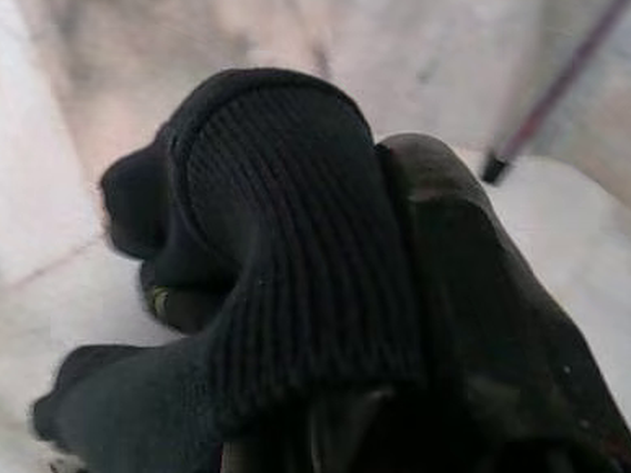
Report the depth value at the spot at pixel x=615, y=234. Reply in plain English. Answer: The spot at pixel x=615, y=234 sits 0.813 m from the camera.
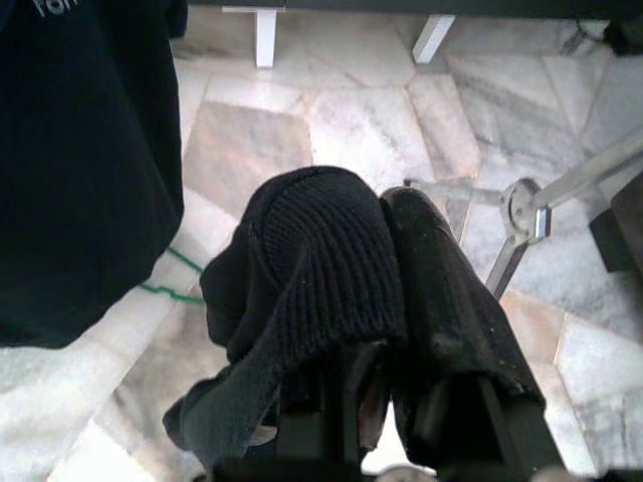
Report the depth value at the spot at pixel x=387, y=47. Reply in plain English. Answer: The spot at pixel x=387, y=47 sits 1.022 m from the camera.
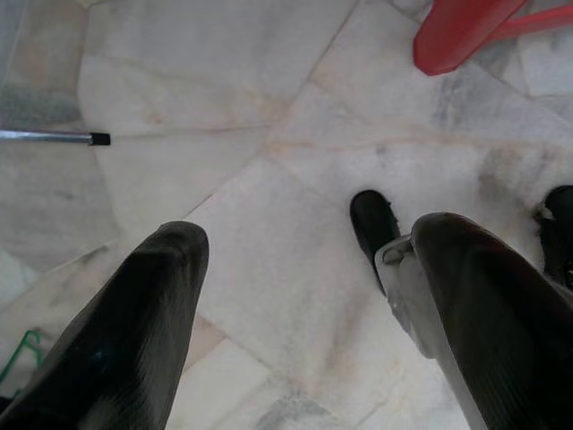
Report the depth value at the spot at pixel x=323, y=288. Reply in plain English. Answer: The spot at pixel x=323, y=288 sits 0.644 m from the camera.
